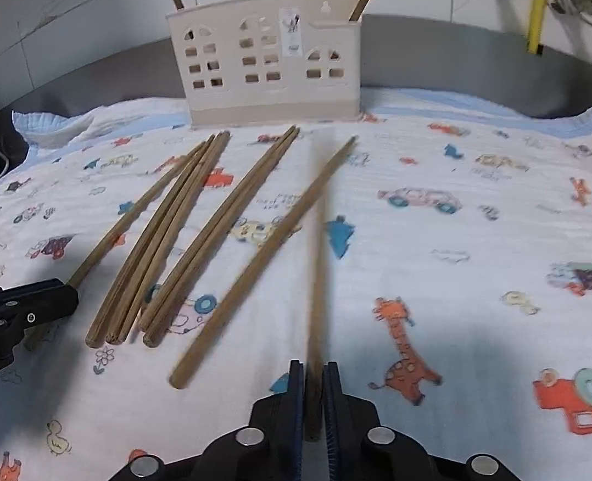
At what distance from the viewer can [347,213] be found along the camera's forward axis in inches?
8.12

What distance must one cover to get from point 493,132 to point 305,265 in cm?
28.3

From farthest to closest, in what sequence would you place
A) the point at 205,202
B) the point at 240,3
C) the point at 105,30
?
the point at 105,30
the point at 240,3
the point at 205,202

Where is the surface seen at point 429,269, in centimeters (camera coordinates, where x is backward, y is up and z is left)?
(-16.6, -1.4, -6.9)

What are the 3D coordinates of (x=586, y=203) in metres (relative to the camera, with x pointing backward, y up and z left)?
(-0.206, 0.042, -0.242)

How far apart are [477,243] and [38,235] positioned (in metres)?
0.340

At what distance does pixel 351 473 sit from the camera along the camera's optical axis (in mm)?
62

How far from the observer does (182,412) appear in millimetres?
118

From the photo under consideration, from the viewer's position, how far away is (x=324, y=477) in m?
0.094

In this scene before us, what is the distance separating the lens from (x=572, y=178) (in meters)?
0.237

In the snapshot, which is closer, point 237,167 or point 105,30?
point 237,167

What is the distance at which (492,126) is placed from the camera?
0.325m

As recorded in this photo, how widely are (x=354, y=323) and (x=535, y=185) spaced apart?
20.8 cm

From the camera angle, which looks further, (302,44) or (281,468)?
(302,44)

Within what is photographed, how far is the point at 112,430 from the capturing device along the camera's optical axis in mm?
111

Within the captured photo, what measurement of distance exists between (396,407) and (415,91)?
1.281 feet

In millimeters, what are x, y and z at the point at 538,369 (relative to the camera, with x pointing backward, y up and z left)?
(-113, -53, -108)

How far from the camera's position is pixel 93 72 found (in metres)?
0.391

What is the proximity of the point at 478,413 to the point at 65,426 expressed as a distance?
180 millimetres

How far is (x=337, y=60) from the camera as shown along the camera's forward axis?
29.3cm

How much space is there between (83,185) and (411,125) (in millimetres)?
338

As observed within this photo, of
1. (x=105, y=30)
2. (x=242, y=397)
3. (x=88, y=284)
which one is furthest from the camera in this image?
(x=105, y=30)
